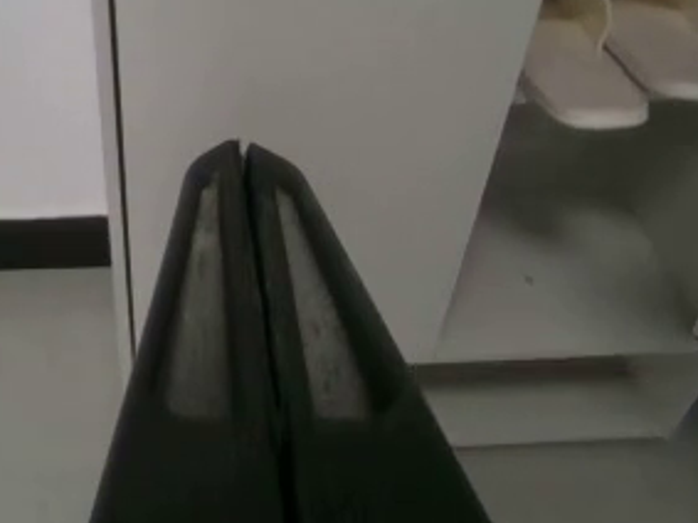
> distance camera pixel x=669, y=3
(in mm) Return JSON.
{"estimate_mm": 624}
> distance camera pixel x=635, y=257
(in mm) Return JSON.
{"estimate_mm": 747}
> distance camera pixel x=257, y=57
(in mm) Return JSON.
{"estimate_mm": 422}
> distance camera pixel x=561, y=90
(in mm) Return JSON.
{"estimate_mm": 540}
